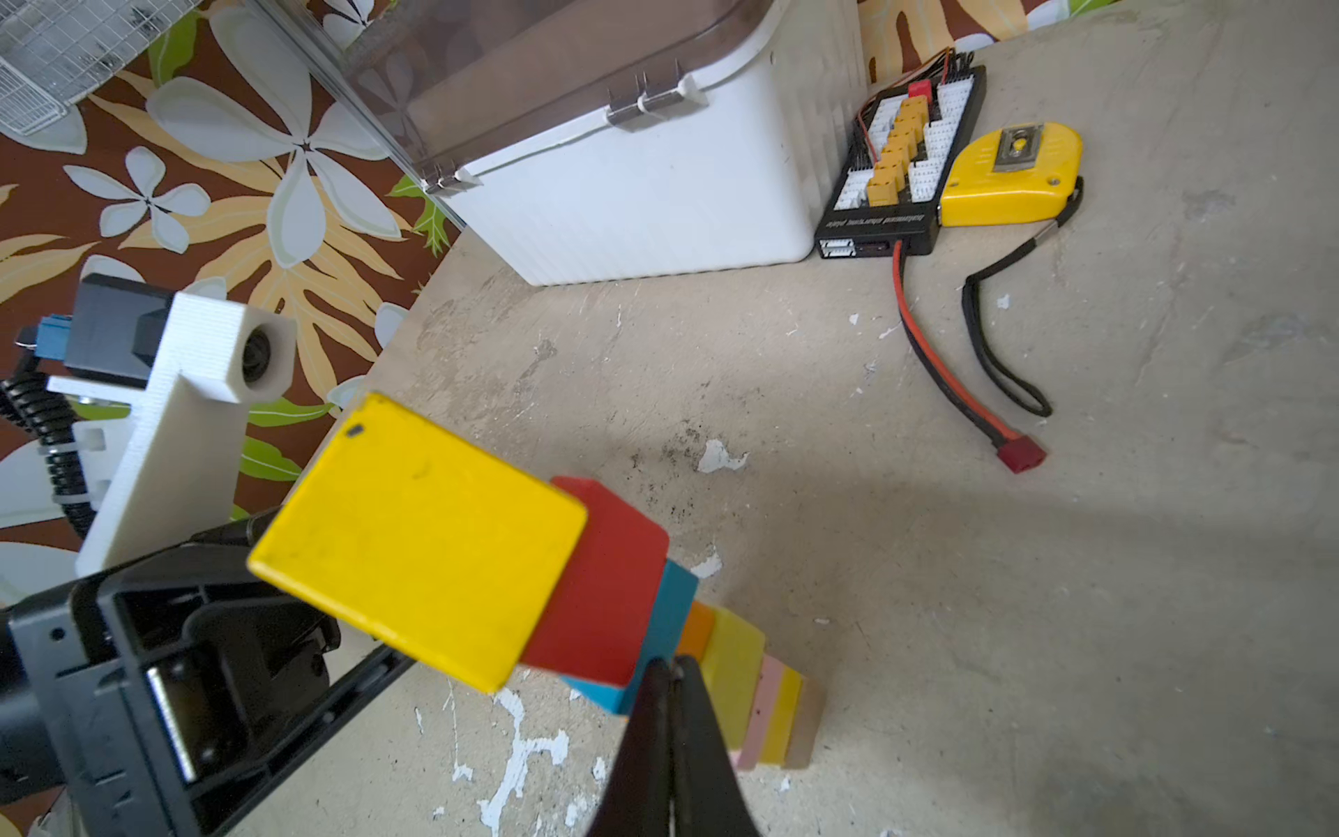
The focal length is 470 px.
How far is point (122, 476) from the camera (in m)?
0.140
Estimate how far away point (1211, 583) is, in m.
0.154
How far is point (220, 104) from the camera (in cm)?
54.6
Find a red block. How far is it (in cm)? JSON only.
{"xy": [588, 635], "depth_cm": 8.2}
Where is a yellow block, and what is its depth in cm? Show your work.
Position in the image: (420, 538)
Opposite edges: (305, 478), (545, 605)
Size in the image = √((545 − 305)² + (605 − 478)²) = 272 px
Physical size ≈ 4.0 cm
Depth = focal length × physical size / size in the image = 470 × 4.0 / 272 = 6.9 cm
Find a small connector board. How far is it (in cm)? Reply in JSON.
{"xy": [886, 196], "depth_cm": 28.8}
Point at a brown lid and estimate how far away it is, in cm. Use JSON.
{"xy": [467, 74], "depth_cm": 29.6}
